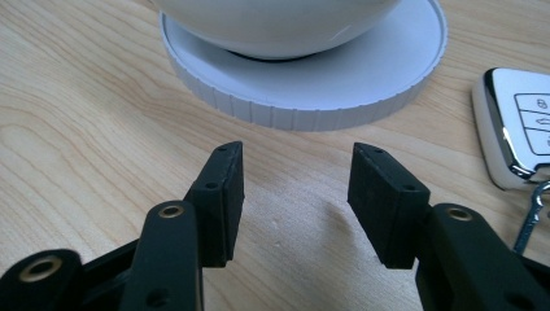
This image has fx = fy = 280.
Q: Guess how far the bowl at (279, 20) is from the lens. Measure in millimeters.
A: 97 millimeters.
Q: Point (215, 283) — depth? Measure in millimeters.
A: 102 millimeters.
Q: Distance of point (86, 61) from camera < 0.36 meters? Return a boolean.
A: True
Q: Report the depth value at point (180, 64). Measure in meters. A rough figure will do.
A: 0.14 meters.
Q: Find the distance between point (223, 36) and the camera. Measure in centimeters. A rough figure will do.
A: 11 centimeters.
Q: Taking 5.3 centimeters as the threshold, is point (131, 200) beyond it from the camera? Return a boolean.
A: True
